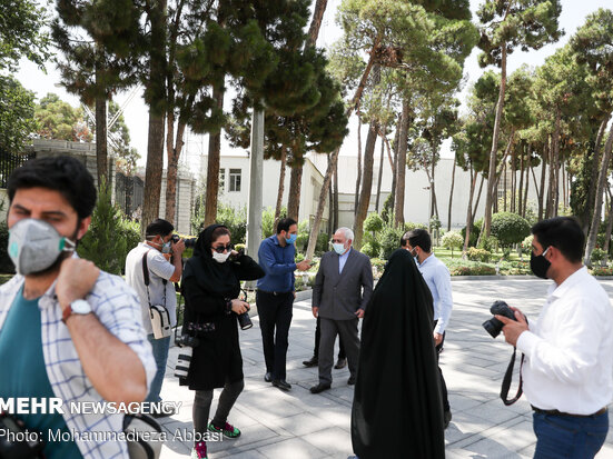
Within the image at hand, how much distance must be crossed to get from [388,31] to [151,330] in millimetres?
14731

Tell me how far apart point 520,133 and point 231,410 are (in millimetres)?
35623

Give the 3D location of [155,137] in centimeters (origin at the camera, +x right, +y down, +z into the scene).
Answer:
(-311, -190, 1017)

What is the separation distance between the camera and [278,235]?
19.3 feet

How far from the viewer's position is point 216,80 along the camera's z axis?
31.6 feet

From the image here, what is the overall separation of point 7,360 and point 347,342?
4.34 metres

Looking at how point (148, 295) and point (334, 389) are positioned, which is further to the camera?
point (334, 389)

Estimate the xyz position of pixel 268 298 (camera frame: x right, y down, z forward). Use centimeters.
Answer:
(-43, 80, 568)

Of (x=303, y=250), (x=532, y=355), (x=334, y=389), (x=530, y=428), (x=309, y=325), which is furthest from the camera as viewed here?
(x=303, y=250)

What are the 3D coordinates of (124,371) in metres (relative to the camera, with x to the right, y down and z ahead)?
(-0.48, 0.37, 1.30)

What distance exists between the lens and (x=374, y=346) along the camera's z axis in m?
3.19

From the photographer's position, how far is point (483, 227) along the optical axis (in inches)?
1069

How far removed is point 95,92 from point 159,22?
1.99 m

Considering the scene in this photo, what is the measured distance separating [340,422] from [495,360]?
348 cm

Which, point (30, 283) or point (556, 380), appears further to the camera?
point (556, 380)

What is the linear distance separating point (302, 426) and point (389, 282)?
1888 mm

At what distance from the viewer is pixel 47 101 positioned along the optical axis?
57.1 m

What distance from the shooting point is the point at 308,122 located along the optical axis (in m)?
16.1

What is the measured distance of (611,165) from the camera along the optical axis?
133 ft

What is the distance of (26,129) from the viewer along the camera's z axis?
17.1 metres

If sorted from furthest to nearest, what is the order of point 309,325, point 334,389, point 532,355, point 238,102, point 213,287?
1. point 238,102
2. point 309,325
3. point 334,389
4. point 213,287
5. point 532,355

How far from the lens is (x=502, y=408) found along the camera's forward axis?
4988mm

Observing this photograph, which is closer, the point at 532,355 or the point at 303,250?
the point at 532,355
